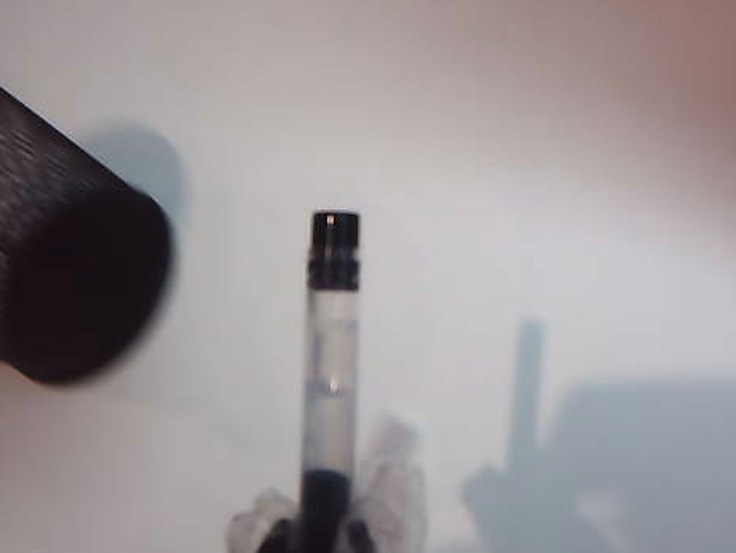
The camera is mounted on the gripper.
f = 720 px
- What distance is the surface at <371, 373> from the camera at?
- 23.6 centimeters
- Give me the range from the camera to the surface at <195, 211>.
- 29.0 centimeters
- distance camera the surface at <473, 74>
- 25.9 centimeters
